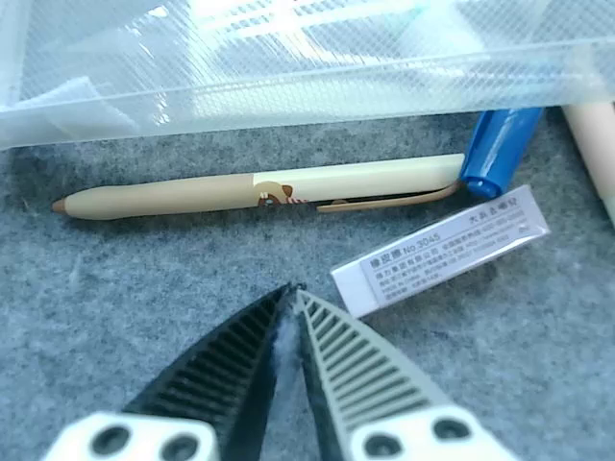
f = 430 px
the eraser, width 0.016 m
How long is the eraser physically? 0.061 m
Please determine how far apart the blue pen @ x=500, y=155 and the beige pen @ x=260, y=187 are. 0.071 m
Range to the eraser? 0.123 m
